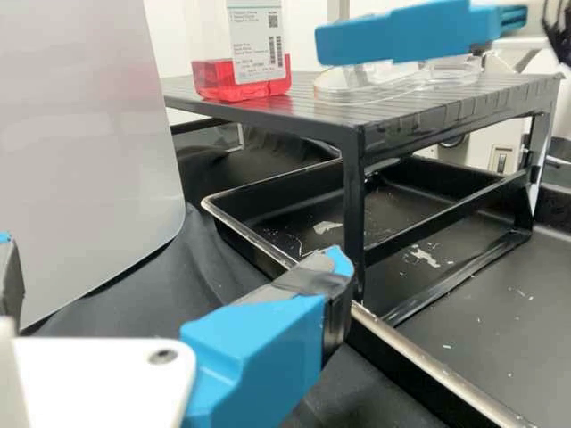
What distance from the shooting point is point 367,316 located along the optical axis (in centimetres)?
23.7

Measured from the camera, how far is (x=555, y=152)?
57.7 cm

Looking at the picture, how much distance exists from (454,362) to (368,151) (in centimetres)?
14.7

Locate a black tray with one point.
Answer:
(293, 258)

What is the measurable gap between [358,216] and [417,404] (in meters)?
0.110

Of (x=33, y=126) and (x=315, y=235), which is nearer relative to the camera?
(x=33, y=126)

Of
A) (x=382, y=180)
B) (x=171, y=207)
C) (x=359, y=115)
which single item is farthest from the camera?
(x=382, y=180)

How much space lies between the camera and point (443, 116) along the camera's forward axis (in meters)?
0.248

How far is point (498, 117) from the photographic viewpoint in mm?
289

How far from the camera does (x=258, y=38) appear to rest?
1.074 ft

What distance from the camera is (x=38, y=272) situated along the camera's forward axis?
31.7 cm

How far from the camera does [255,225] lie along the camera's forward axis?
45.3cm

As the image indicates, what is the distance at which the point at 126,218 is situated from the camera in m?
0.371

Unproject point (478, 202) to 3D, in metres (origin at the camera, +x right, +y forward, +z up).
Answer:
(0.155, 0.320, 0.010)

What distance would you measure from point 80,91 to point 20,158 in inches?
2.72

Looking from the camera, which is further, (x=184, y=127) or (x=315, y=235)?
(x=184, y=127)

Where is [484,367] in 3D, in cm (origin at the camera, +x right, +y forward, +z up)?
(12.5, 25.0, -9.4)

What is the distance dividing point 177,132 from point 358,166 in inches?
22.49
